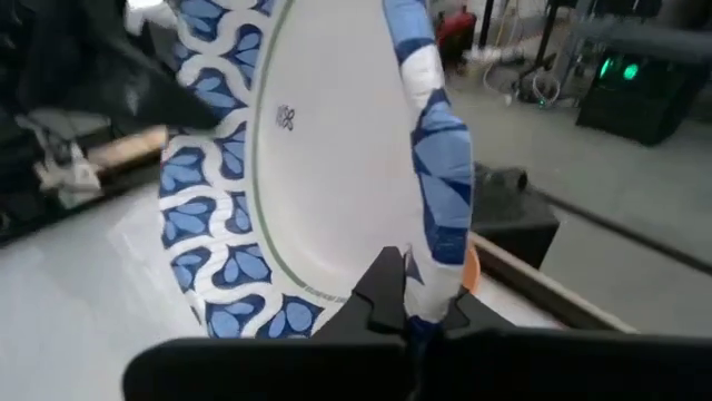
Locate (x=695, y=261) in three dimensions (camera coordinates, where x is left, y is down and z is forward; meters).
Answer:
(-1.335, 0.231, 1.408)

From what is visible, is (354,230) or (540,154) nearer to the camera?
(354,230)

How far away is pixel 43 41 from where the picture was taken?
183 mm

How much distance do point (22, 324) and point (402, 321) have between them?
1.663 feet

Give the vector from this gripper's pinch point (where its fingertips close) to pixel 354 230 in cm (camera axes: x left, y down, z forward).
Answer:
(1.1, -0.7, 4.2)

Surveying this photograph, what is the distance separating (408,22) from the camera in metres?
0.072

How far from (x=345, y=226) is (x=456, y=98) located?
9.024 ft

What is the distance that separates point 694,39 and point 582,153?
2.252 ft

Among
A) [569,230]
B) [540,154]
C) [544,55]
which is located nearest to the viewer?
[569,230]

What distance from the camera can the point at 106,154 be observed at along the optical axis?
62.6cm

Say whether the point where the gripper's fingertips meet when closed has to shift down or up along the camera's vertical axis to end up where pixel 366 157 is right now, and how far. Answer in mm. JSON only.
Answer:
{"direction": "up", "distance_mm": 36}

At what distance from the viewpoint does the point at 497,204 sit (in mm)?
902

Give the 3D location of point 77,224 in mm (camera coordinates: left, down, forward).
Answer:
(407, 32, 523)

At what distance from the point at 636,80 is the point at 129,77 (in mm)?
2496

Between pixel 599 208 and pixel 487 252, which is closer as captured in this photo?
pixel 487 252

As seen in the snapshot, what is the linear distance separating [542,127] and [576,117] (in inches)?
11.83

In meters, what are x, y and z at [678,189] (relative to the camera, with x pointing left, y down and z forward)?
(-1.582, -0.061, 1.759)

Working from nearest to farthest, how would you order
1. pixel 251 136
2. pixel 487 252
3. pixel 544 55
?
1. pixel 251 136
2. pixel 487 252
3. pixel 544 55

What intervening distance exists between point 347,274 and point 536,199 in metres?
0.886

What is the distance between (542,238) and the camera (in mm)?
882

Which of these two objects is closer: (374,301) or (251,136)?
(374,301)

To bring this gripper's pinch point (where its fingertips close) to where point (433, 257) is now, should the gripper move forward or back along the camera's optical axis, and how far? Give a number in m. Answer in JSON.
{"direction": "back", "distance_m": 0.041}

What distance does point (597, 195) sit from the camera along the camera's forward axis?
69.01 inches

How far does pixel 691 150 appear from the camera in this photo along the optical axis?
2.027m

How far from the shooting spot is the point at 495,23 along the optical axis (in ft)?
10.148

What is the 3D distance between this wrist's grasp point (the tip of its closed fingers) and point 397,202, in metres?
0.027

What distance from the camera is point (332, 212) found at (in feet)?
0.532
